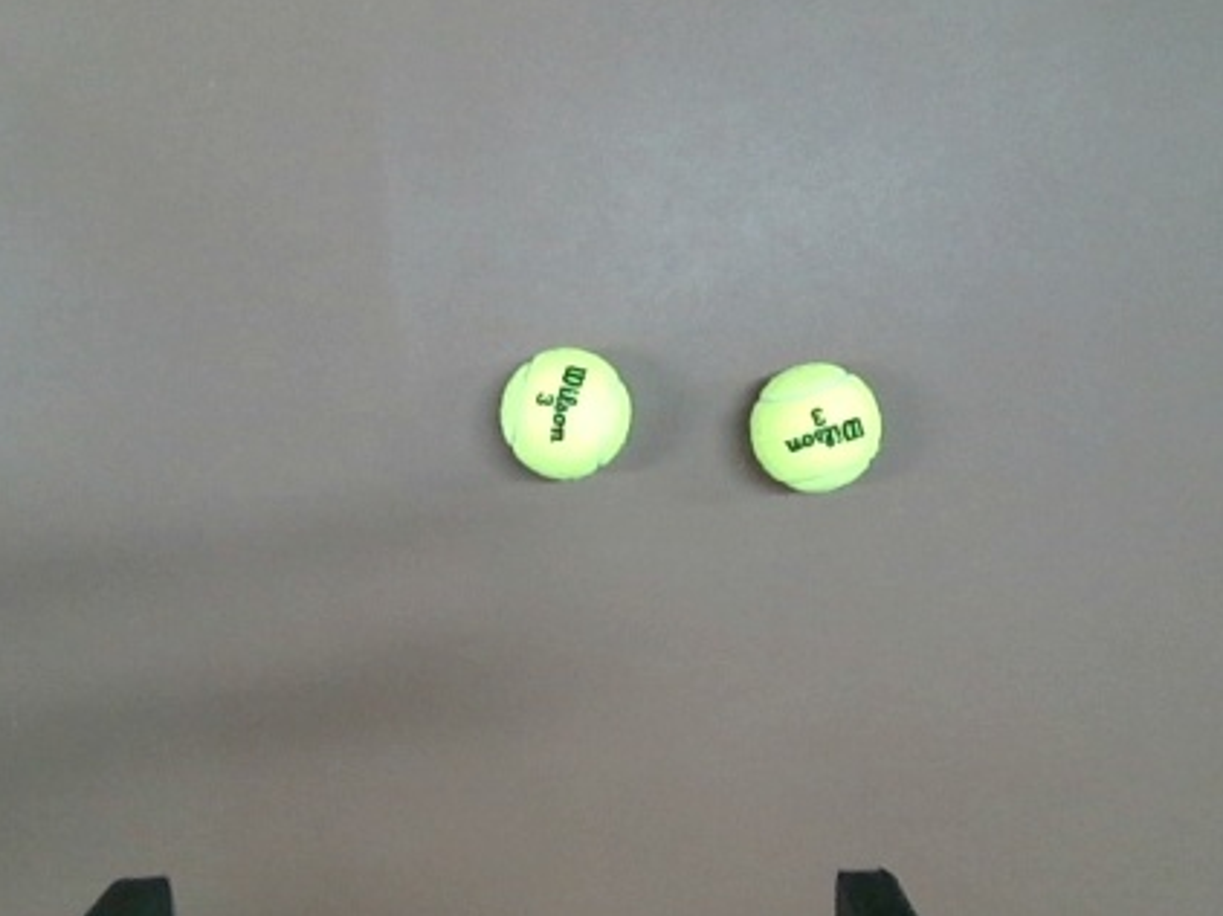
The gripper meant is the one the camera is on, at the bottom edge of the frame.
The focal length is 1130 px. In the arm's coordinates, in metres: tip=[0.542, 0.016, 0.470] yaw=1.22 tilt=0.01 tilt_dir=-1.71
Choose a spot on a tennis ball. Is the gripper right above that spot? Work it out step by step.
Tennis ball: at (563, 410)
Going straight down, the gripper lands at: (560, 492)
Error right in the image ≈ 0.003 m
Error up in the image ≈ 0.049 m
Image right, in the arm's axes = (cos(yaw), sin(yaw)) = (cos(1.22), sin(1.22)) = (0.344, 0.939)
Image up, in the arm's axes = (-sin(yaw), cos(yaw)) = (-0.939, 0.344)
Move = error right · image right + error up · image up = 0.003 · (0.344, 0.939) + 0.049 · (-0.939, 0.344) = (-0.045, 0.020) m
New position = tip + move = (0.542, 0.016) + (-0.045, 0.020) = (0.497, 0.036) m
Distance to move = √((-0.045)² + 0.020²) = 0.049 m
Lined up (within 0.02 m)? 0.049 ≥ 0.02, so no
